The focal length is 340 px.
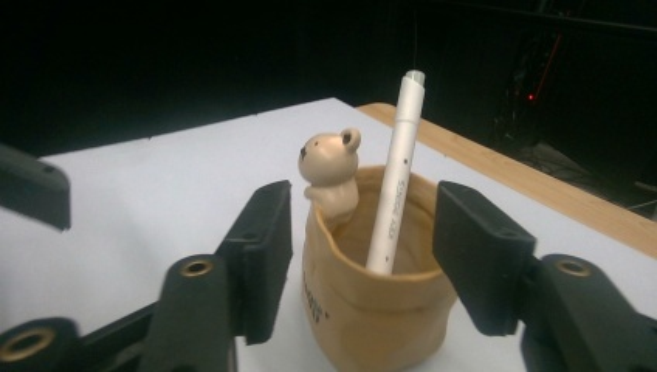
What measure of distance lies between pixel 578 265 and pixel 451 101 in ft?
4.169

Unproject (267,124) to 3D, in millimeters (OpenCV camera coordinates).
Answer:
(-74, -74, 406)

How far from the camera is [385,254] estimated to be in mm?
158

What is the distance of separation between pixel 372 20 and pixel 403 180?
3.745ft

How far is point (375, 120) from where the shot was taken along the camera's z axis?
17.19 inches

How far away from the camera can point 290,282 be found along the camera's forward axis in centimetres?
20.9

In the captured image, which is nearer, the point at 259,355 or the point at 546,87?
the point at 259,355

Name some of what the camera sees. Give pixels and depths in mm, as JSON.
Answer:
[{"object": "white pen", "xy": [395, 175], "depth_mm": 162}]

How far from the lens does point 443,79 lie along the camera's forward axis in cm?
117.2

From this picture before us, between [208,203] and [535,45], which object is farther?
[535,45]

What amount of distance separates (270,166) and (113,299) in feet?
0.563

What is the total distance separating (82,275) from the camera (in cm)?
20.4

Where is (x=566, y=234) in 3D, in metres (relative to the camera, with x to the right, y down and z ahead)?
(0.186, 0.038, 0.261)

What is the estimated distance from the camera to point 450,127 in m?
1.290

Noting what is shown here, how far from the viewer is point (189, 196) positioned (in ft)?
0.913

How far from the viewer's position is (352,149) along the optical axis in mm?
143

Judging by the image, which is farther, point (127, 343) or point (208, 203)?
point (208, 203)
